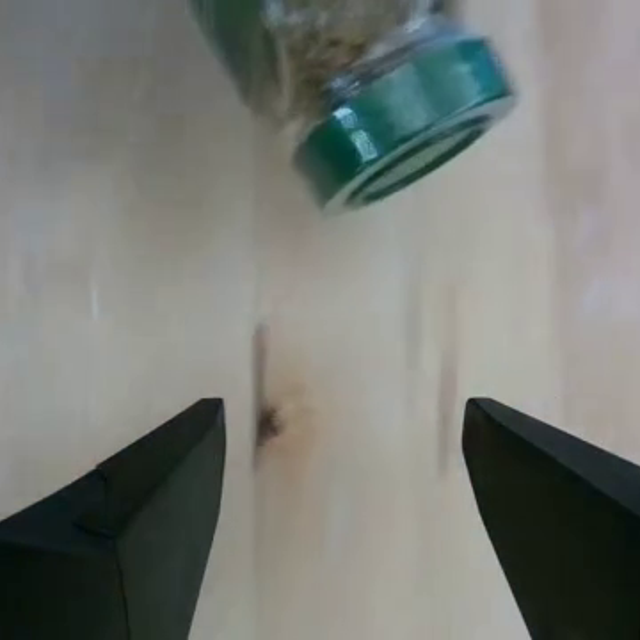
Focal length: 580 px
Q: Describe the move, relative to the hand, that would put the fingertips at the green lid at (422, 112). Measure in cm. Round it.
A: right by 2 cm, up by 6 cm and forward by 1 cm
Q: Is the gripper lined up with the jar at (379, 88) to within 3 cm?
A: no
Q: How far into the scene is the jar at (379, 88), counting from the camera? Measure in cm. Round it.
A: 10 cm
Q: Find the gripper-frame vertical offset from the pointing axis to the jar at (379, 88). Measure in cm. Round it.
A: up by 6 cm
